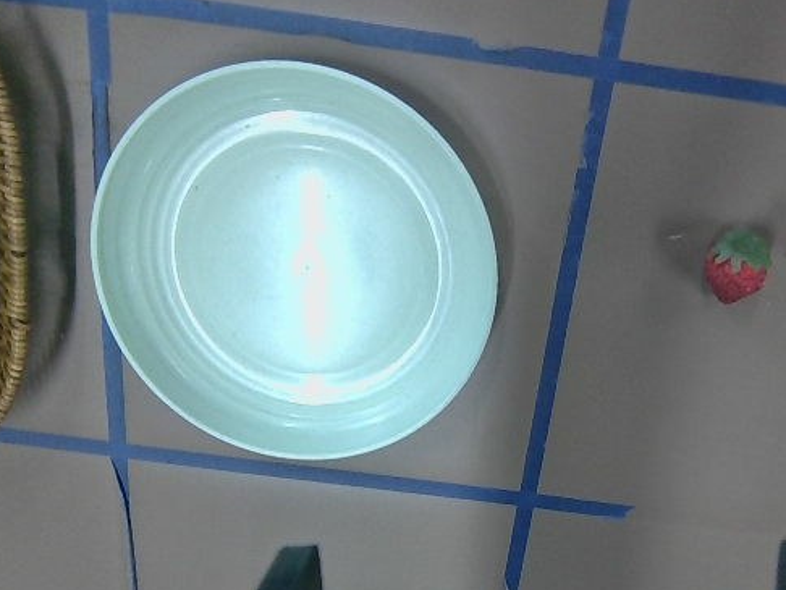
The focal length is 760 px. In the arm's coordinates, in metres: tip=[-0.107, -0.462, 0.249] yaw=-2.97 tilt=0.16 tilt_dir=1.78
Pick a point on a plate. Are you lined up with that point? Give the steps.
Plate: pixel (295, 267)
Where the gripper would land: (521, 278)
Error right in the picture ≈ -0.115 m
Error up in the picture ≈ 0.010 m
Picture right, in the arm's axes = (cos(yaw), sin(yaw)) = (cos(-2.97), sin(-2.97)) = (-0.985, -0.171)
Picture up, in the arm's axes = (-sin(yaw), cos(yaw)) = (0.171, -0.985)
Move = error right × picture right + error up × picture up = -0.115 × (-0.985, -0.171) + 0.010 × (0.171, -0.985) = (0.115, 0.010) m
Target = tip + move = (-0.107, -0.462) + (0.115, 0.010) = (0.008, -0.452) m
Distance to move = √(0.115² + 0.010²) = 0.115 m
Lined up (within 0.02 m)? 0.115 ≥ 0.02, so no
